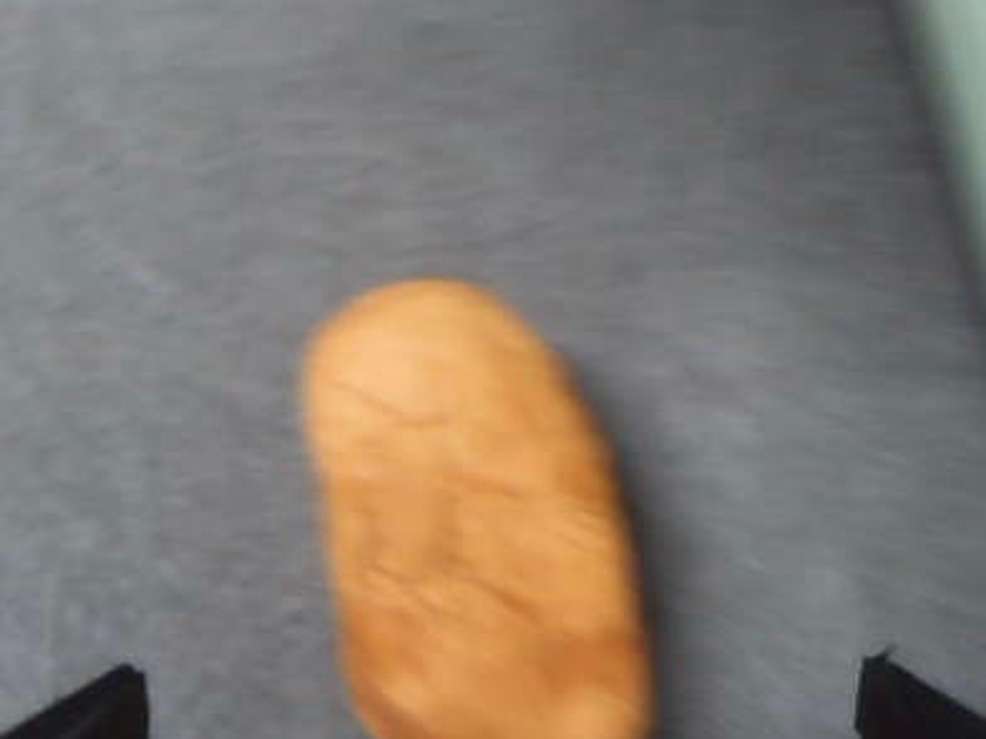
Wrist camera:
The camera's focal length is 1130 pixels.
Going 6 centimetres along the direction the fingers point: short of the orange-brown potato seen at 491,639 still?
no
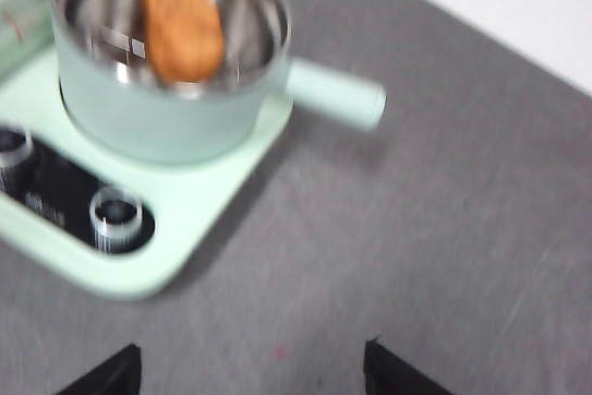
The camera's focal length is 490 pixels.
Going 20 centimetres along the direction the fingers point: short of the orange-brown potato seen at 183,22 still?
yes
